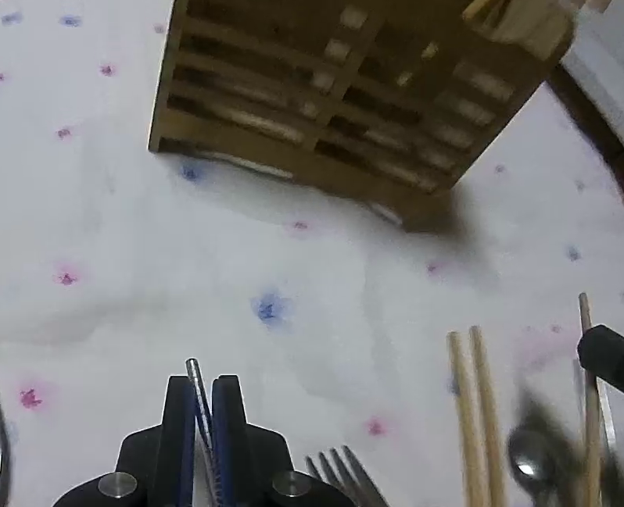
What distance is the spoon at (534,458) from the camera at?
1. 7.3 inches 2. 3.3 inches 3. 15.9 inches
1
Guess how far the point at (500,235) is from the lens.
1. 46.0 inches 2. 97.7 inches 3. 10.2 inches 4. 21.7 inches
3
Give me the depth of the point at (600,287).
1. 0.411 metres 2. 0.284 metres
2
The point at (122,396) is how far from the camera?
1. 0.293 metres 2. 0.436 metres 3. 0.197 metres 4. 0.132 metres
4
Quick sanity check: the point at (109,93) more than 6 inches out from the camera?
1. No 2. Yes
2
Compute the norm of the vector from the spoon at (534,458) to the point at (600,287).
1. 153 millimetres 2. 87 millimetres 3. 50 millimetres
1
